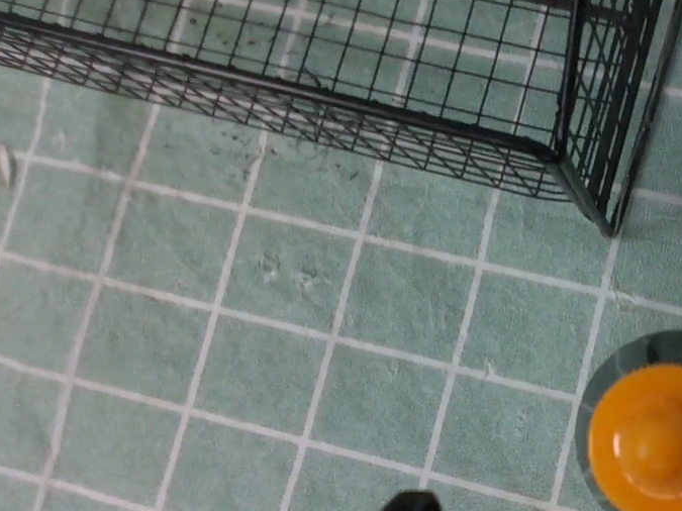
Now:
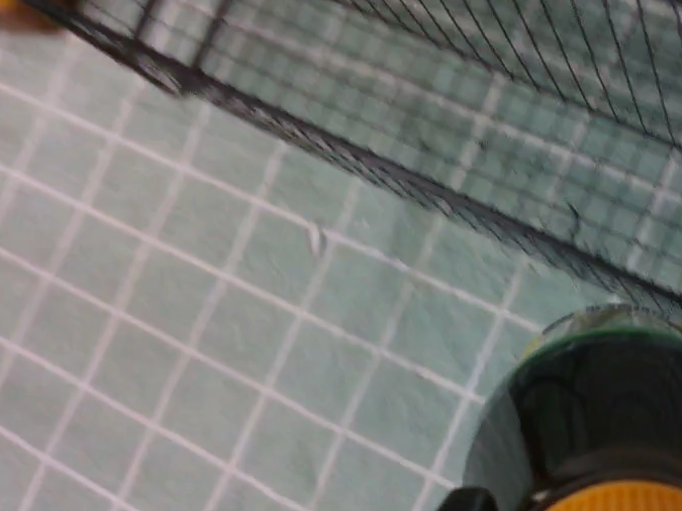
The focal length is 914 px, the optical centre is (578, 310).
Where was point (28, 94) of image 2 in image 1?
out of view
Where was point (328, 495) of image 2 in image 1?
[66, 456]
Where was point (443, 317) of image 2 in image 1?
[172, 223]
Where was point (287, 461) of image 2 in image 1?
[11, 429]
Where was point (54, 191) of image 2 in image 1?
out of view
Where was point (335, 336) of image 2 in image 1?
[45, 270]
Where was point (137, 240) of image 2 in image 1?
out of view
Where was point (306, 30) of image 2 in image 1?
out of view
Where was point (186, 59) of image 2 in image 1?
out of view
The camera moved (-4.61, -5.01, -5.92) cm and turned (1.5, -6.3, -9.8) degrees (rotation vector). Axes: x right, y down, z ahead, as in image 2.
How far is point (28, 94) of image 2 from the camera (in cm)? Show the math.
Match in image 1: out of view, so can't triangulate
Estimated depth ≈ 50.4 cm
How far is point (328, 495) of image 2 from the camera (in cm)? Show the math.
Match in image 1: (66, 456)
Lens distortion: small
Corrected for the turn = (66, 456) rotated by (-1.5, 6.3, 9.8) degrees = (171, 395)
Disparity in x = 171 - 328 = -157 px
Pixels from centre = 171 - 578 = -407 px
Depth = (focal length * move right - pixels from centre * move ahead) / disparity = (914 * (-4.61) - (-407) * (-5.92)) / (-157) = (-4213.54 - 2409.44) / (-157) = -6622.98 / (-157) = 42.2 cm
